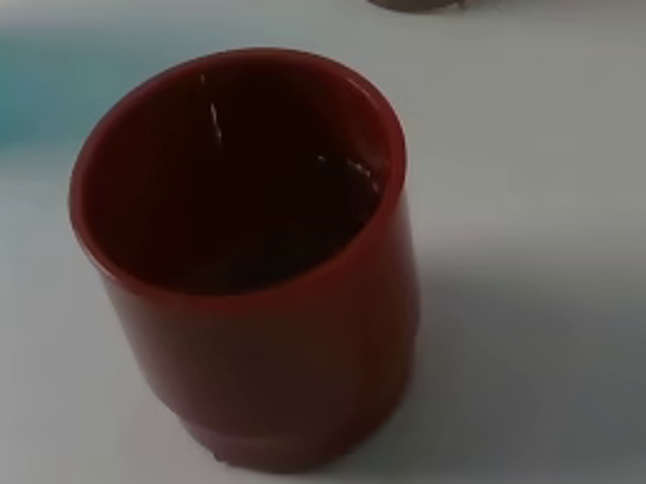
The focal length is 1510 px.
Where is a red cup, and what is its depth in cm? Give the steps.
Pixel: (237, 194)
Opposite edges: (183, 66), (362, 437)
Apparent size = √((362 − 183)² + (437 − 66)²) = 412 px
Physical size ≈ 11.0 cm
Depth = focal length × physical size ÷ apparent size = 1510 × 11.0 ÷ 412 = 40.3 cm
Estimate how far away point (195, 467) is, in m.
0.41
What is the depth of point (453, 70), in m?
0.50
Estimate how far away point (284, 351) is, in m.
0.35
